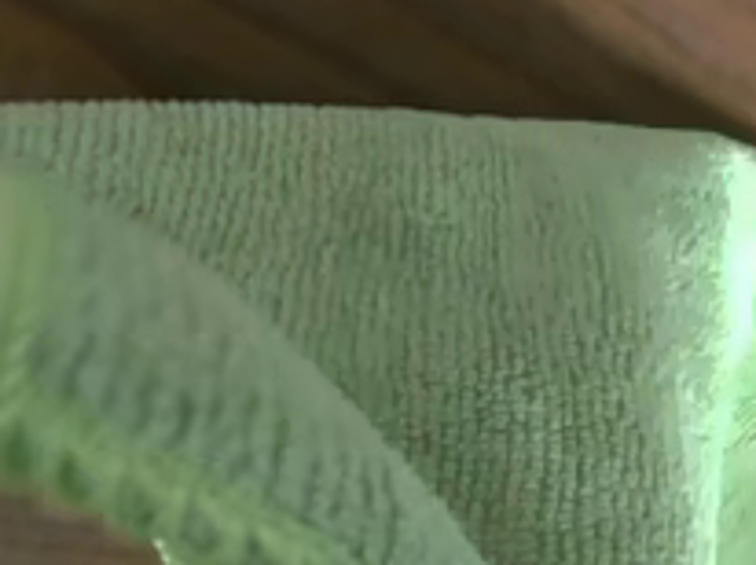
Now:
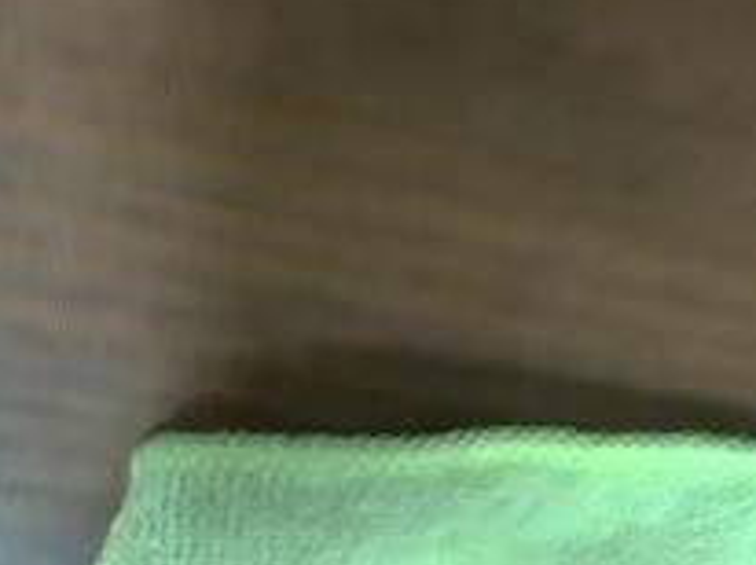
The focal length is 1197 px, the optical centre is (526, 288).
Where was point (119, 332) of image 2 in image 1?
out of view
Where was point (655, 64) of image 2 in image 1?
out of view
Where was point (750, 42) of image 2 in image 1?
out of view
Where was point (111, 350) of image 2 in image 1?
out of view
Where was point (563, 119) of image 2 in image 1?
out of view
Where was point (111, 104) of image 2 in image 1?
out of view
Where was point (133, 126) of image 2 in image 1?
out of view
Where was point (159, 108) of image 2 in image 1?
out of view
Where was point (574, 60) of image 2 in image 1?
out of view
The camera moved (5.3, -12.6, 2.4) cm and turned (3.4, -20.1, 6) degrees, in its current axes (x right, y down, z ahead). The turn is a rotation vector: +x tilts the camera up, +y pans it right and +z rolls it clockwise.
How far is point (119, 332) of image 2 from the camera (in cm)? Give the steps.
Same point in image 1: out of view, so can't triangulate
Depth by eye ≈ 15.6 cm
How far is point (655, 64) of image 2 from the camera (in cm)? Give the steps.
Same point in image 1: out of view, so can't triangulate
Depth by eye ≈ 17.6 cm
